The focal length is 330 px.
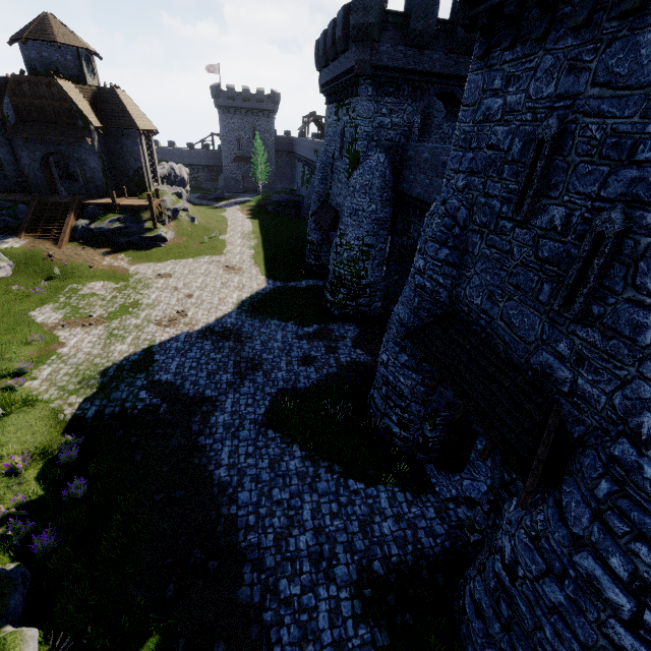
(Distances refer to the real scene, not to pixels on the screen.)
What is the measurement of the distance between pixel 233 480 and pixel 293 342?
9.45 m

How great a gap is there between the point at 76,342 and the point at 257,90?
2266 inches

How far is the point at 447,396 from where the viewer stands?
10.9 m

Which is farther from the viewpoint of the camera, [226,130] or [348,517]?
[226,130]

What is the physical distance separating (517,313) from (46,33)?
4204 centimetres

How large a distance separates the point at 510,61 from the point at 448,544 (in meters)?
13.6

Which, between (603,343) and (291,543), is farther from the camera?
(291,543)

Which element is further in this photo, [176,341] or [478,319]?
[176,341]

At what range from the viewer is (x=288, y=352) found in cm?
1891

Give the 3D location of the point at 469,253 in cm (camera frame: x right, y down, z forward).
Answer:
(425, -212, 961)

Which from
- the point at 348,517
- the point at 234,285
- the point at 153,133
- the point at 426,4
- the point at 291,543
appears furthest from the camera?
the point at 153,133

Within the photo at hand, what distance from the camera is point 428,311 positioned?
36.6 feet

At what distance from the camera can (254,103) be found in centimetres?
5812

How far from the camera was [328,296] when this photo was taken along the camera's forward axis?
2381 centimetres

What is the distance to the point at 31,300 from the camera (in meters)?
21.2

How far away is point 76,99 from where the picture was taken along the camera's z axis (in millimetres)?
27875

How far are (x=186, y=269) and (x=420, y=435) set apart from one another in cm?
2340

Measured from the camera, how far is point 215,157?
64.1 m

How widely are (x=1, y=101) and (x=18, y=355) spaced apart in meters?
28.3

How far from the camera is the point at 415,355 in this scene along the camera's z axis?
1200cm

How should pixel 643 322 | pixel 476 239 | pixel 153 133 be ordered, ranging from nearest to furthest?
pixel 643 322, pixel 476 239, pixel 153 133

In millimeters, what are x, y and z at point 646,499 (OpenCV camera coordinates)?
(4903, 2665, 4973)

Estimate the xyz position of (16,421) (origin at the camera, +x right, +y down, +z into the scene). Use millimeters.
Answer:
(-11722, 3650, 12359)
